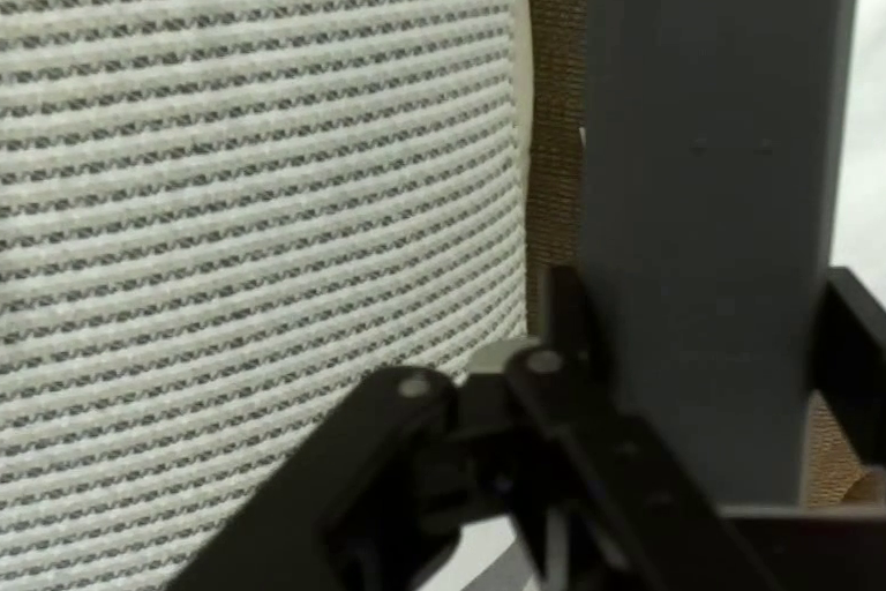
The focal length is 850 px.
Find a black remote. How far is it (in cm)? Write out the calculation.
Position in the image: (722, 104)
Edges: (584, 154), (837, 177)
Span in pixels = sqrt((837 - 584)^2 + (177 - 154)^2) = 254 px
Real span: about 4.3 cm
Depth = focal length * real span / span in pixels = 850 * 4.3 / 254 = 14.4 cm
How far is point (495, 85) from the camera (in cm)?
26.0
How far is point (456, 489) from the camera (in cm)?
11.6
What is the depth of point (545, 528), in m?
0.11
